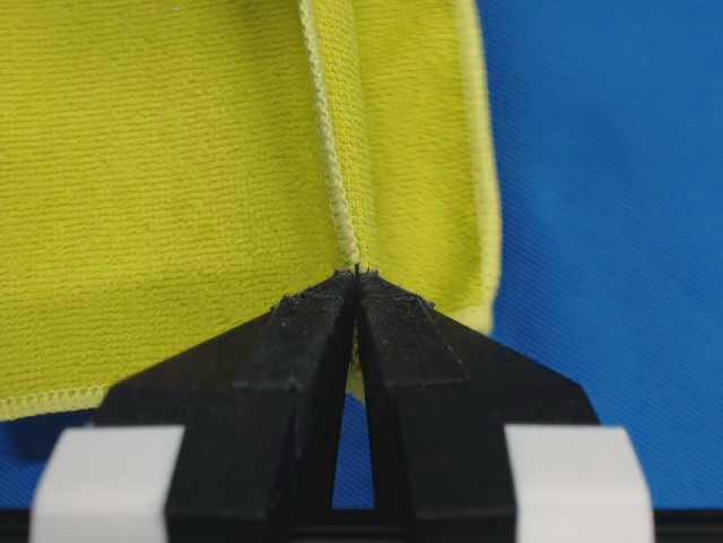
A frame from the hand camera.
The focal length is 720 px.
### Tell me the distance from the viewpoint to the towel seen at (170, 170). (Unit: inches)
Approximately 7.1 inches.

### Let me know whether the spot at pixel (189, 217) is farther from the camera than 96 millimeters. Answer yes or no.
Yes.

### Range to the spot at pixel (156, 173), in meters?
Approximately 0.182 meters.

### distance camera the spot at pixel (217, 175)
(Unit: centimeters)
Approximately 18.1 centimeters.

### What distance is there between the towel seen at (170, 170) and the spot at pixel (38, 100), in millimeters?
Approximately 39 millimeters.

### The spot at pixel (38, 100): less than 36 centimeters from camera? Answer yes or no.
Yes.

